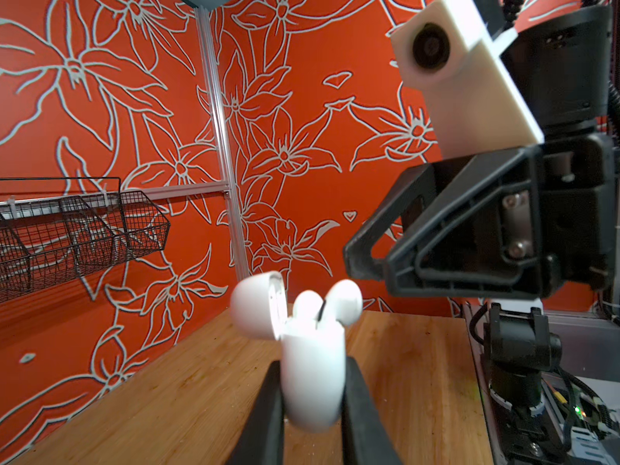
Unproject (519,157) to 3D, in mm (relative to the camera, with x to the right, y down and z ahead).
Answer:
(90, -30, 110)

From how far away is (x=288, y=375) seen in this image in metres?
0.077

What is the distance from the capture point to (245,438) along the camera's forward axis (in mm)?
64

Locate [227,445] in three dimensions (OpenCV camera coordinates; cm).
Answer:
(-13.1, 31.4, 42.3)

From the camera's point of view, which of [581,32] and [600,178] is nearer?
[600,178]

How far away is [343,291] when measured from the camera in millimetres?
91

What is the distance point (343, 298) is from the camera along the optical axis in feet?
0.296

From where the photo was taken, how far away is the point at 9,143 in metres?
0.462

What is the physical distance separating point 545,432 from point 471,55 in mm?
486

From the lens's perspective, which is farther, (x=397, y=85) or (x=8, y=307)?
(x=397, y=85)

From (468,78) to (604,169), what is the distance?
0.067 meters

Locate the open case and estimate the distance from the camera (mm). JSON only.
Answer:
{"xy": [312, 383], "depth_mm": 74}

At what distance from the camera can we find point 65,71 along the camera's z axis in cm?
53.2

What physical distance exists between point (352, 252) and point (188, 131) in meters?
0.849

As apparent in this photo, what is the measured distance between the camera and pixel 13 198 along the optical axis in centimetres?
46.7

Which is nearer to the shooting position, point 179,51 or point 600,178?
point 600,178

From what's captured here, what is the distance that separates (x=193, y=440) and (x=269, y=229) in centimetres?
60.2

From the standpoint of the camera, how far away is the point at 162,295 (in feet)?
2.397
